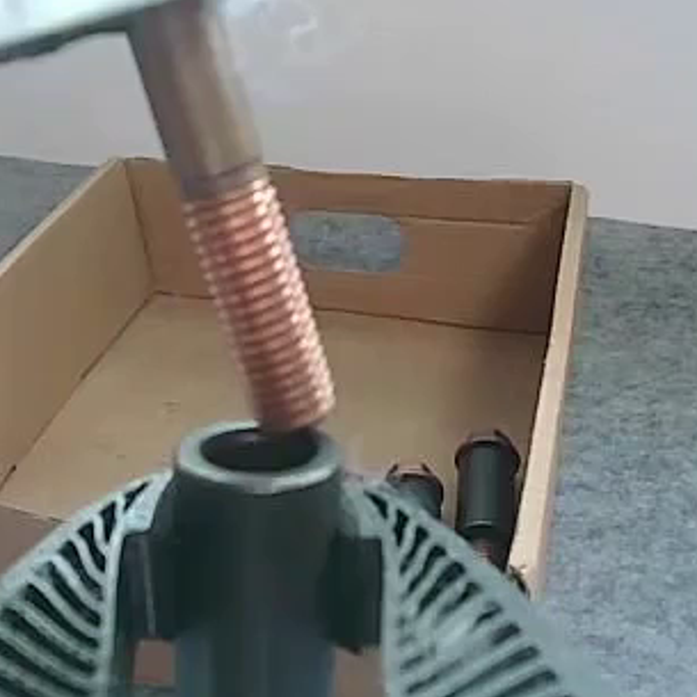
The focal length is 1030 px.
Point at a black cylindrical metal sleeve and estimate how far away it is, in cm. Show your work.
Location: (254, 492)
Edge pixels: (179, 595), (325, 595)
Size in pixels = 325 - 179 = 146 px
True size ≈ 1.6 cm
Depth = focal length · true size / size in pixels = 1030 · 1.6 / 146 = 11.3 cm
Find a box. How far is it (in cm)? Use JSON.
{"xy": [60, 382], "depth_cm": 35.9}
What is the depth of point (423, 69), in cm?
44.8
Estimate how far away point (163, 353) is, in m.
0.396
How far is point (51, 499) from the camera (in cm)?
33.3
